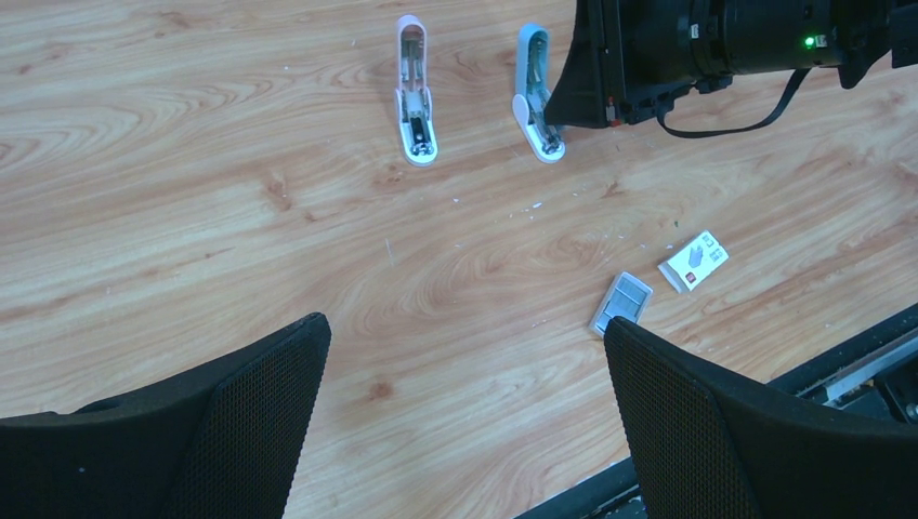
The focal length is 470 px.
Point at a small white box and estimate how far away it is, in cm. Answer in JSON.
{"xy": [703, 256], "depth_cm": 39.7}
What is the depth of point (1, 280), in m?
0.305
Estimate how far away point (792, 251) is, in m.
0.439
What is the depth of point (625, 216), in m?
0.414
